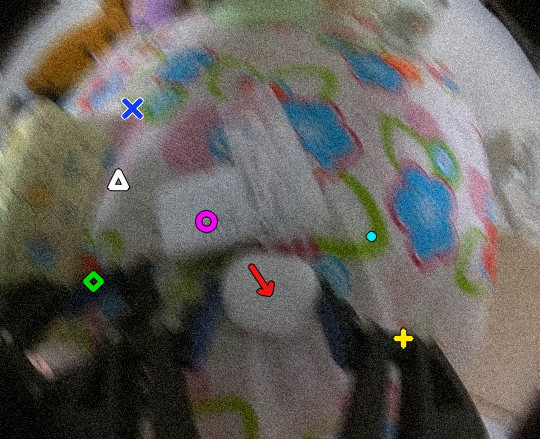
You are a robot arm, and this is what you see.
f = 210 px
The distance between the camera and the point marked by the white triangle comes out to 0.14 m.
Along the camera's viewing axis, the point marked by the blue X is 0.16 m out.
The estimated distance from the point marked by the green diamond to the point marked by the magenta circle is 0.09 m.
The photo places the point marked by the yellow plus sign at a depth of 0.06 m.
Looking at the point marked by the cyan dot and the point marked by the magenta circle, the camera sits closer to the point marked by the magenta circle.
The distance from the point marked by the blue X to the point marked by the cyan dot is 0.26 m.
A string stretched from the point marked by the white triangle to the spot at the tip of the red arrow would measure 0.16 m.
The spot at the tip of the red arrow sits 0.10 m from the camera.
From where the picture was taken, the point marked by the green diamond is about 0.10 m away.
